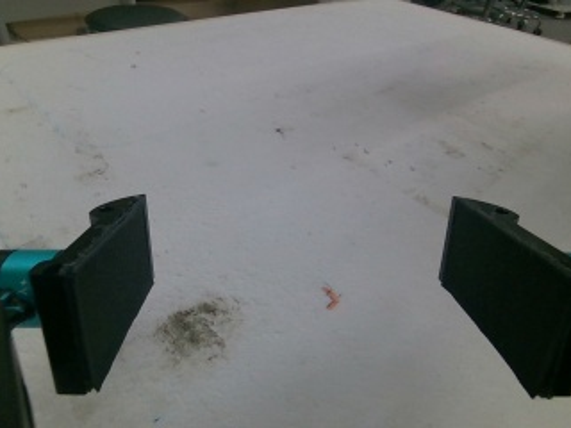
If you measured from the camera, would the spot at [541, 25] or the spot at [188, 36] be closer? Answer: The spot at [188, 36]
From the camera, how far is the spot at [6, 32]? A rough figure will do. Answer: Around 140 centimeters
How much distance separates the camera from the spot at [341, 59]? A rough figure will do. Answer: Around 40 centimeters
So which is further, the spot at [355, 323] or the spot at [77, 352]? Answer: The spot at [355, 323]
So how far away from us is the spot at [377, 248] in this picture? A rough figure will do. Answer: Around 18 centimeters
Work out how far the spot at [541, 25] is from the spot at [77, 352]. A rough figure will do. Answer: Around 361 centimeters
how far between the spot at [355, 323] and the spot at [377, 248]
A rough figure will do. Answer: Around 5 centimeters
